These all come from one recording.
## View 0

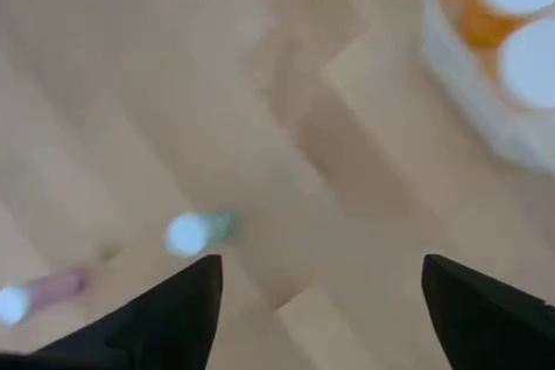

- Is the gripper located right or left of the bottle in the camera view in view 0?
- Left.
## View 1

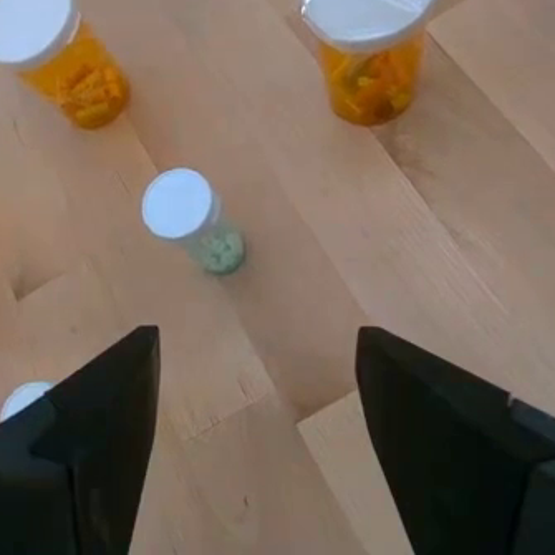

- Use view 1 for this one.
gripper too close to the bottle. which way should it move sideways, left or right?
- Right.
